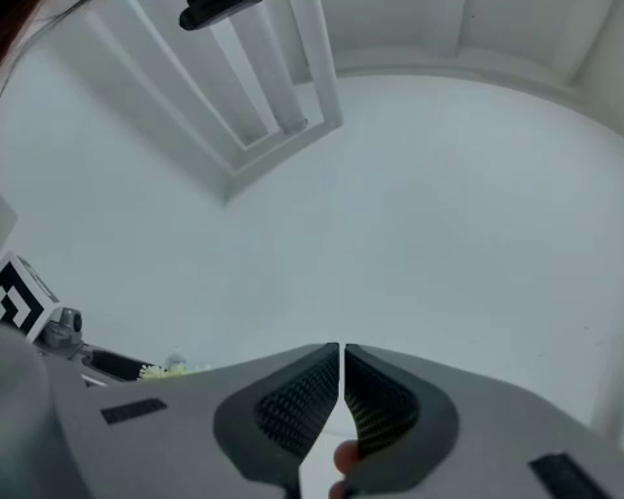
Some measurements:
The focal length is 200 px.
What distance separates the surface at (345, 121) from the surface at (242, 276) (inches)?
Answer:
Estimated: 33.8 in.
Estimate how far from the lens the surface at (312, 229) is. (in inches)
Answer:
The camera is 28.8 in from the surface at (312, 229).
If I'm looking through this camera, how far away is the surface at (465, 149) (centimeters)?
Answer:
63.6 cm from the camera.
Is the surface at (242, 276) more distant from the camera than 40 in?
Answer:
No
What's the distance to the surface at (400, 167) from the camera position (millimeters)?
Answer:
The surface at (400, 167) sits about 702 mm away.
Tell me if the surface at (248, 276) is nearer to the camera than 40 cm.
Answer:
No
